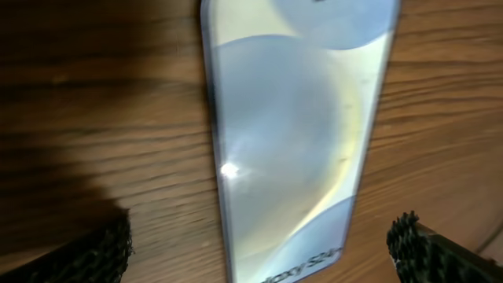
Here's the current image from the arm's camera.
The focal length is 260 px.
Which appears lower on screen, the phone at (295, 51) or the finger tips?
the finger tips

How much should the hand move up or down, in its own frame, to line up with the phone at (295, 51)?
62 millimeters up

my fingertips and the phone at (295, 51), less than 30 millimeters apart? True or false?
false

